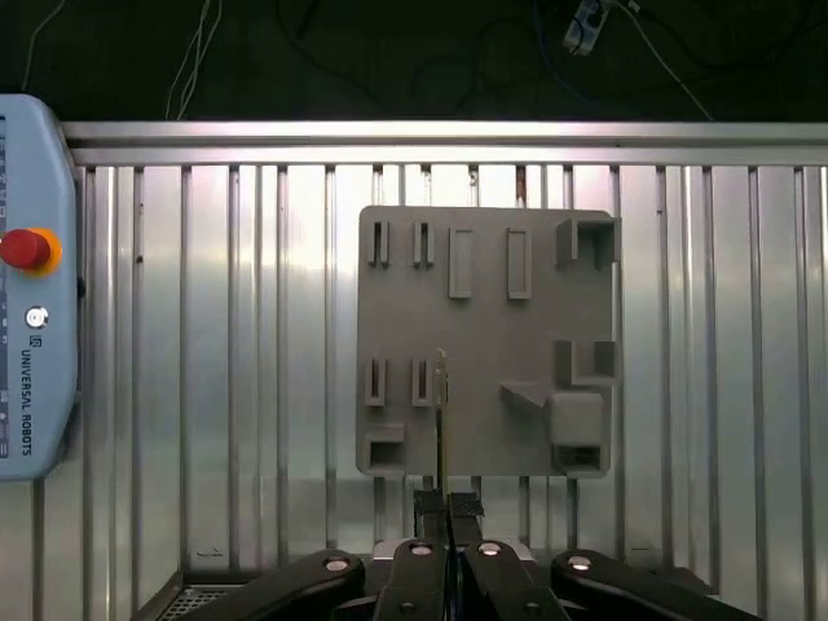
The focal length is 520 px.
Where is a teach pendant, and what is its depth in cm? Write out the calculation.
Pixel: (32, 286)
Edge pixels: (39, 100), (39, 476)
Apparent span = 476 − 100 = 376 px
Actual span ≈ 28.9 cm
Distance from the camera = focal length × actual span / apparent span = 520 × 28.9 / 376 = 40.0 cm
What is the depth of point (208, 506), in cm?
41.7
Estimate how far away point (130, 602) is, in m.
0.412
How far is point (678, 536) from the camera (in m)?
0.422
